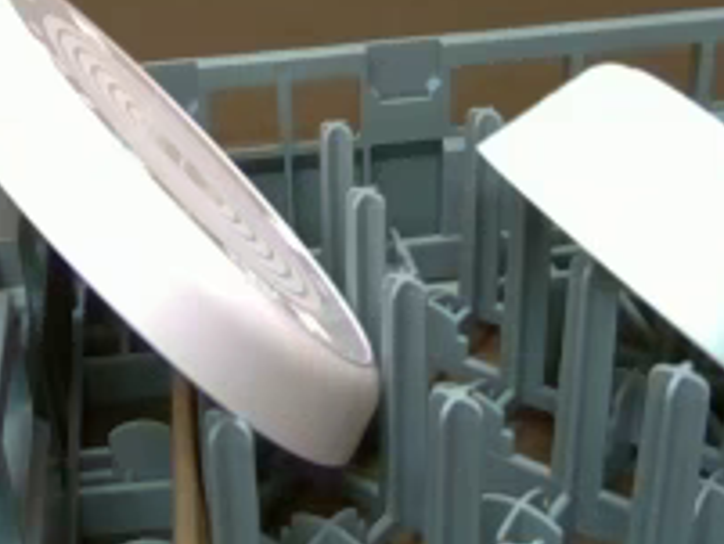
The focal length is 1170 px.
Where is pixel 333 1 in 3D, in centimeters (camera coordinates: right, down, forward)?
(-1.6, -13.9, 59.7)

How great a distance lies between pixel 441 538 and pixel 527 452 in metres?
0.113

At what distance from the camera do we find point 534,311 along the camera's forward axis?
0.393 m

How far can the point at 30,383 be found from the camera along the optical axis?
30.5 cm

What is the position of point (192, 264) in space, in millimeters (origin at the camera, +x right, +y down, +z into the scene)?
(-37, -2, 249)

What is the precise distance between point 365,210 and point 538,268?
0.062 meters

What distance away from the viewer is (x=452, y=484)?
0.278 meters

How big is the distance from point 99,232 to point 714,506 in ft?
0.622

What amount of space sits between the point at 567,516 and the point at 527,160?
0.106 m

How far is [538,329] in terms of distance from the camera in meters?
0.396

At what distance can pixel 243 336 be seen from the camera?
0.258m

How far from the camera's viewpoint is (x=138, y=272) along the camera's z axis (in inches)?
9.57

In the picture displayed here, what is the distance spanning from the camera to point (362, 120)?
18.35 inches

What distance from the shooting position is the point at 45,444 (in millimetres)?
305

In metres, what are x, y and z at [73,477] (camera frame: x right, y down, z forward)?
(-0.088, 0.062, 0.350)

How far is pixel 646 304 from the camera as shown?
12.34 inches

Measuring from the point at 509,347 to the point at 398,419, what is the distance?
0.074 metres

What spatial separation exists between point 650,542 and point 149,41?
1.292 ft
